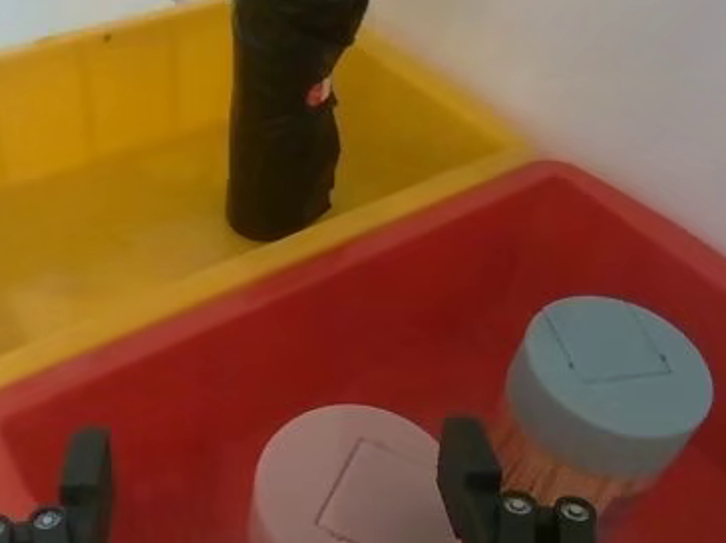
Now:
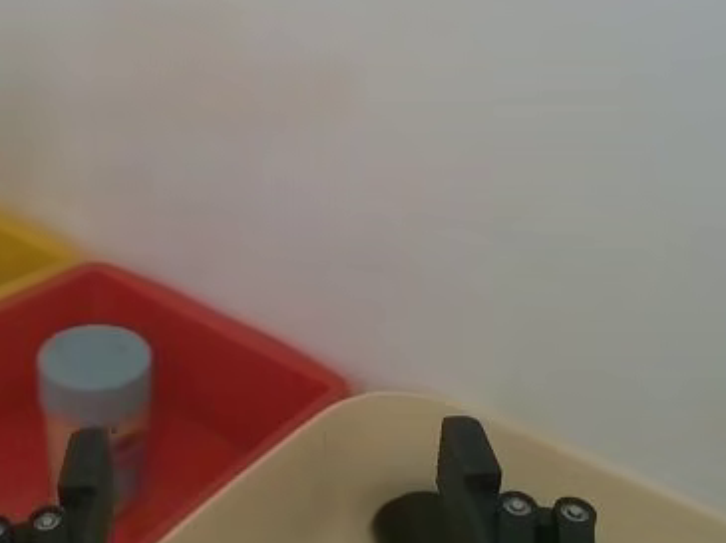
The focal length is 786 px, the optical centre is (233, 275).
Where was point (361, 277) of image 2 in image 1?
out of view
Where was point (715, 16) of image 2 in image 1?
out of view
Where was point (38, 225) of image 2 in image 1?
[457, 81]
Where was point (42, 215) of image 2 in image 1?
[468, 68]
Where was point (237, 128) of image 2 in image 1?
out of view
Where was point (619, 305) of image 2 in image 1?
out of view
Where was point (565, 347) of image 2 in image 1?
out of view
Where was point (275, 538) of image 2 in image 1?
out of view
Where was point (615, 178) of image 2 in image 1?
out of view
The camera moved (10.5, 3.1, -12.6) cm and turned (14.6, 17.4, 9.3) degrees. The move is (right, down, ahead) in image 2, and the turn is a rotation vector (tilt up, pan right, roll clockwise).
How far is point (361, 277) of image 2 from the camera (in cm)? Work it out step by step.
Same point in image 1: out of view, so can't triangulate
Depth by eye ~ 34.7 cm
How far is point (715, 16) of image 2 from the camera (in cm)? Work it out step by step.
Same point in image 1: out of view, so can't triangulate
Depth by eye ~ 21.3 cm
